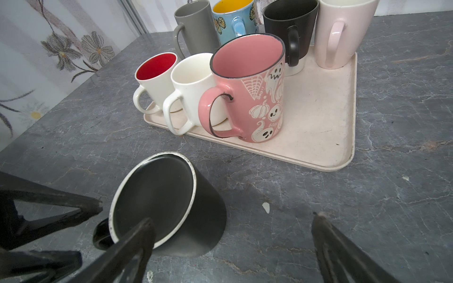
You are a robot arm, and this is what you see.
- forward distance from the jaw tips along the gripper's axis to the cream tray at pixel (318, 122): 16.8 cm.
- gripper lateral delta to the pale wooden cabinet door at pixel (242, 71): No pale wooden cabinet door visible.
